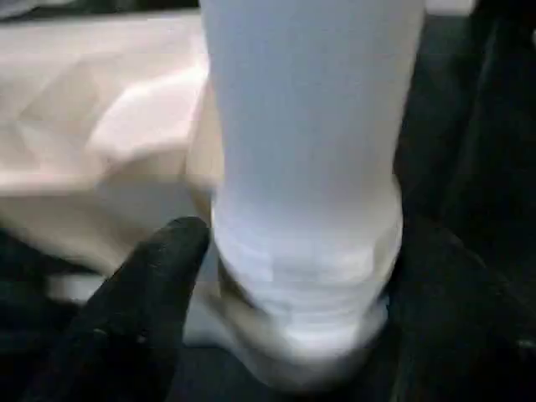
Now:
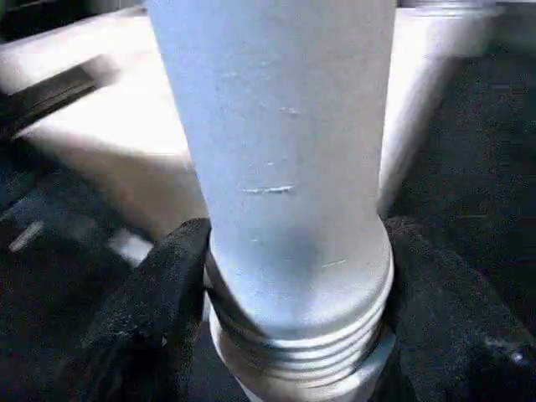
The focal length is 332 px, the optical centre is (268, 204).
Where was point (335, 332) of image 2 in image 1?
moved
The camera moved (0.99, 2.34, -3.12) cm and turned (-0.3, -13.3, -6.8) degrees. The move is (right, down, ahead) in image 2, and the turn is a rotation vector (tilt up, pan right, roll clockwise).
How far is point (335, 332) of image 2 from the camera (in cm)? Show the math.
Match in image 1: it moved, so can't triangulate
Depth ≈ 7.6 cm
